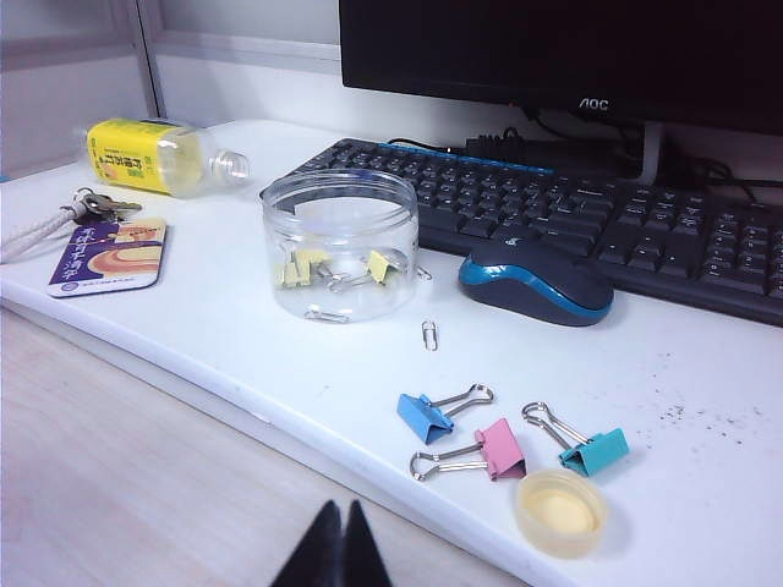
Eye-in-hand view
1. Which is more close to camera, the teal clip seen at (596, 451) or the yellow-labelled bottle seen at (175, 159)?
the teal clip
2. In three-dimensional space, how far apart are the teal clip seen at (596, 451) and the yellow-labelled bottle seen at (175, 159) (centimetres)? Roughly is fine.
approx. 43 centimetres
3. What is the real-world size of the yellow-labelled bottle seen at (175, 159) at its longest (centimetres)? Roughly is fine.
approx. 16 centimetres
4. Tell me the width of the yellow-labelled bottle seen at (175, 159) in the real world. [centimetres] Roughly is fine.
approx. 6 centimetres
